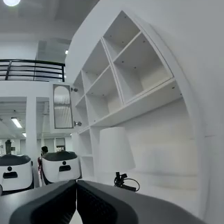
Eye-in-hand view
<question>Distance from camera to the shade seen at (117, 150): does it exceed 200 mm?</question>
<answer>yes</answer>
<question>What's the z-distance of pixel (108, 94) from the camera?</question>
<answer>roughly 1111 mm</answer>
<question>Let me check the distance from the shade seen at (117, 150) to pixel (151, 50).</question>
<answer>roughly 638 mm</answer>
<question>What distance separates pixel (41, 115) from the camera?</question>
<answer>roughly 3088 mm</answer>
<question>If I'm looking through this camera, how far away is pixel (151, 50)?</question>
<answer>roughly 657 mm</answer>
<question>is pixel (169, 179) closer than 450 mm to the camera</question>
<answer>no</answer>
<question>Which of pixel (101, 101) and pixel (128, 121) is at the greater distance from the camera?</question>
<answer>pixel (101, 101)</answer>
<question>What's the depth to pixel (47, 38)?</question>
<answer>roughly 3101 mm</answer>
